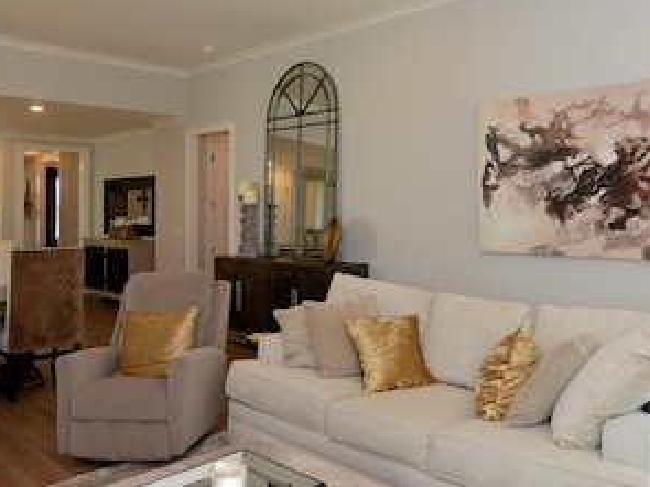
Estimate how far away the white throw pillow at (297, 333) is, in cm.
354.7
